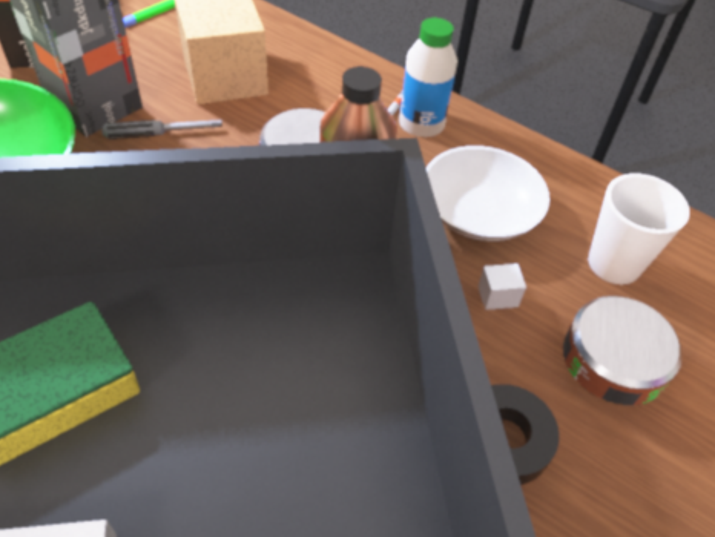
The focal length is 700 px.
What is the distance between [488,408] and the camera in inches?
15.36

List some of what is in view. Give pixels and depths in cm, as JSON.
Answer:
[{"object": "box", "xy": [223, 43], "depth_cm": 68.8}, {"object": "can", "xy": [622, 350], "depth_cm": 52.3}, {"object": "bottle", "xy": [428, 80], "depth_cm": 66.8}]

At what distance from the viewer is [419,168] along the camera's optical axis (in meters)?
0.514

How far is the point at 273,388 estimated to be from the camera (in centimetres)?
52.3

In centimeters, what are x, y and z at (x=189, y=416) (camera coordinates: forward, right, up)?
(50.5, -12.1, -10.7)

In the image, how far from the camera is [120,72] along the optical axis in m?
0.678

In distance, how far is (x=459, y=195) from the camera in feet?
2.178

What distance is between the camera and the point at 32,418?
46.1 centimetres

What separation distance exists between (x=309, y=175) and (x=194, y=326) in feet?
0.493

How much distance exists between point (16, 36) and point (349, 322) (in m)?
0.471

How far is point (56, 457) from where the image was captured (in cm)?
48.0

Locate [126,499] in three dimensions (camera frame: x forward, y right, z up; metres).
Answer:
(0.465, -0.153, -0.153)

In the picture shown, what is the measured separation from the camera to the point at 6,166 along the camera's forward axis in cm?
49.0

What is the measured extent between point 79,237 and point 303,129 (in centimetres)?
22.8
